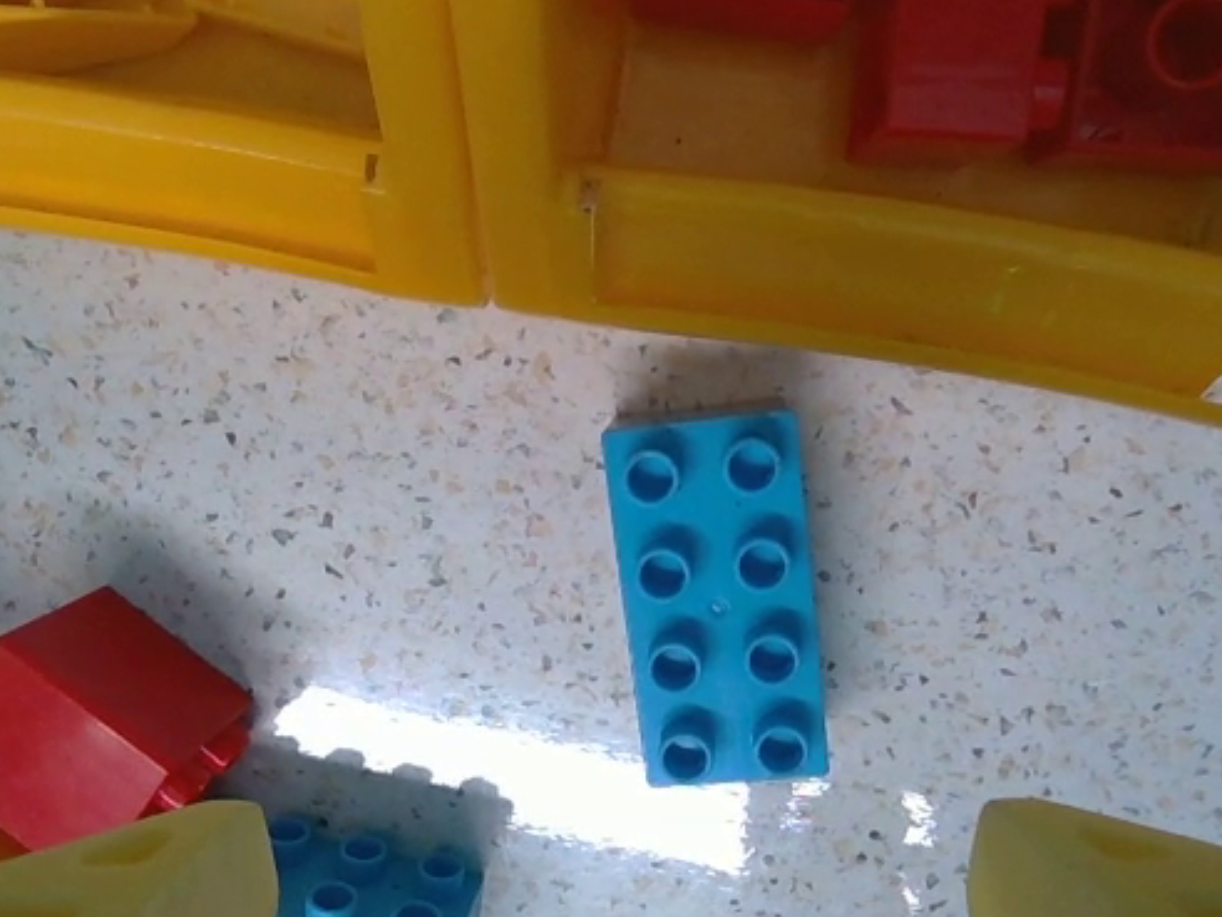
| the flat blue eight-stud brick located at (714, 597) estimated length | 6 centimeters |
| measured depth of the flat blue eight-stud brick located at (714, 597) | 16 centimeters |
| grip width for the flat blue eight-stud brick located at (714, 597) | 3 centimeters |
